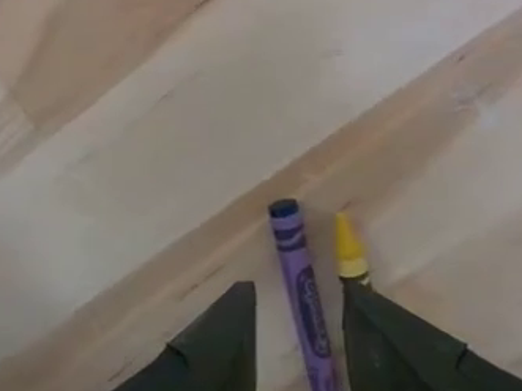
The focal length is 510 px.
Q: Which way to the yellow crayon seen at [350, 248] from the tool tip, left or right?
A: right
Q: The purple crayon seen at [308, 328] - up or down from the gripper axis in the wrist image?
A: down
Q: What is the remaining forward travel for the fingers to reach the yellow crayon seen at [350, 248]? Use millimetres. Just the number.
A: 32
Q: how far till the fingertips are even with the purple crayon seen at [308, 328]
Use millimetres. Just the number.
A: 26
